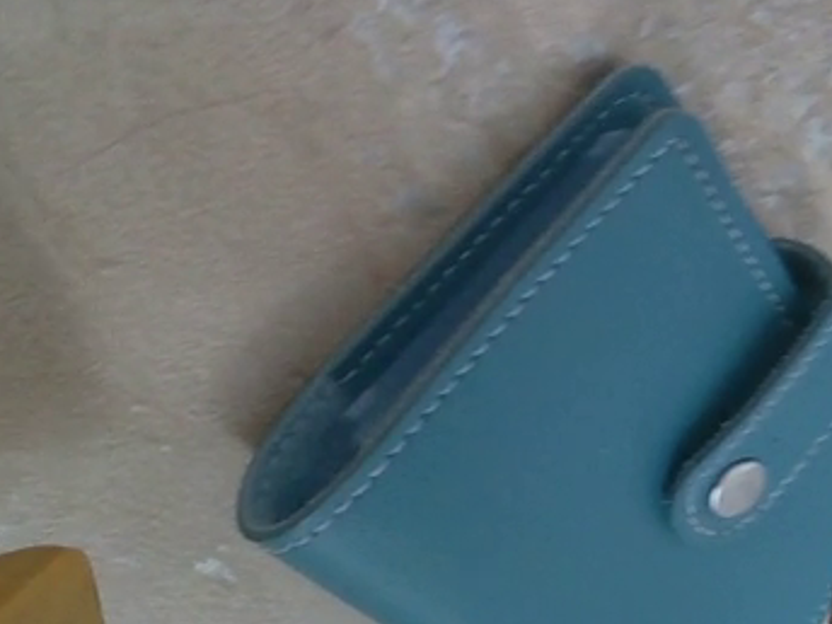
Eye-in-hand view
<question>Tell me how far the end effector's fingertips are from the blue wallet. Answer in centimeters.</question>
<answer>3.8 cm</answer>
